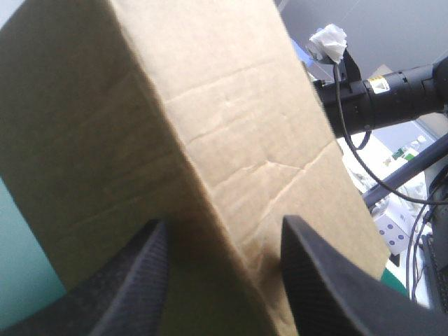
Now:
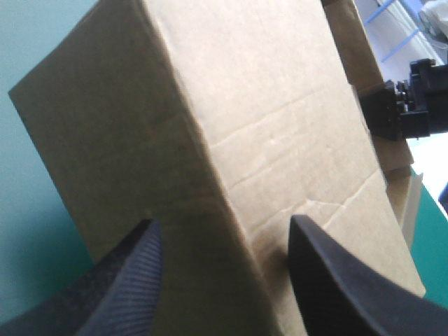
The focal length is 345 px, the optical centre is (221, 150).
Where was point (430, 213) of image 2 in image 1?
hidden
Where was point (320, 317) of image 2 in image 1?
on the gripper
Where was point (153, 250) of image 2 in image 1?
on the gripper
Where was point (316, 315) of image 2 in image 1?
on the gripper
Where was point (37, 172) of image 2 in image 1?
out of view
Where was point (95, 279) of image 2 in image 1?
on the gripper
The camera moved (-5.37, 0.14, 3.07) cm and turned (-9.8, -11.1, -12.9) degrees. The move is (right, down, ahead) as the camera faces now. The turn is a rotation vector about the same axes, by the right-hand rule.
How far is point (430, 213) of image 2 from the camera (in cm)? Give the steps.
In image 1: hidden, so can't triangulate
Estimated depth ≈ 67.3 cm
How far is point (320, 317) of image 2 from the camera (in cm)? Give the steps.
In image 1: it moves with the camera, so can't triangulate
Estimated depth ≈ 8.8 cm
